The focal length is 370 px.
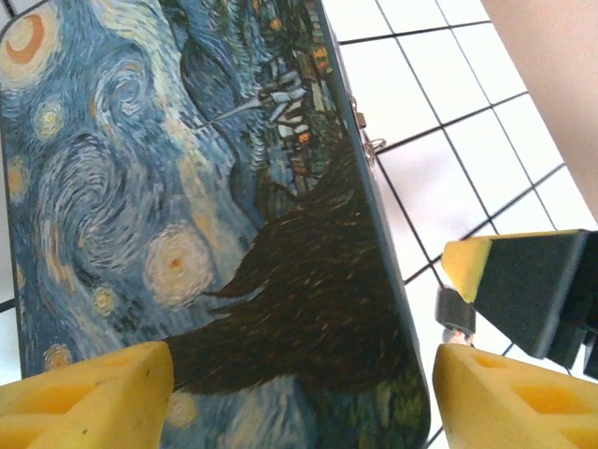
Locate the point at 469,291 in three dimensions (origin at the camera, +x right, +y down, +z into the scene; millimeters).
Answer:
(86, 32, 184)

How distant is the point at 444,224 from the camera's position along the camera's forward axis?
0.32 m

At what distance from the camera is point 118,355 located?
8.2cm

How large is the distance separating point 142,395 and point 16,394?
0.02 m

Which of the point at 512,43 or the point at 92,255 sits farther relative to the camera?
the point at 512,43

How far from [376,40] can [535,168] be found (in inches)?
9.32

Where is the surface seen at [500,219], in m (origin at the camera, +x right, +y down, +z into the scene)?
(0.198, -0.007, 0.358)

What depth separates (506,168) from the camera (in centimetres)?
38.7

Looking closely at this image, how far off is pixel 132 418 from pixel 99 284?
0.07 metres

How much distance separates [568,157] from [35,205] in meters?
0.57

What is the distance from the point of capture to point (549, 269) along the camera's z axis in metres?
0.16

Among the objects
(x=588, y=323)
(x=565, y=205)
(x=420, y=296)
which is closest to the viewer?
(x=588, y=323)

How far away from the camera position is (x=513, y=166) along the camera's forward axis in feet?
1.29

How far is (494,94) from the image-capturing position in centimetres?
41.5

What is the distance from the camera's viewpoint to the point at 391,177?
0.30 meters

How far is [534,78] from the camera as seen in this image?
473 millimetres

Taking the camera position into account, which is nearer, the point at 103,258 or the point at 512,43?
the point at 103,258

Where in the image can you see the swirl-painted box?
(188,187)
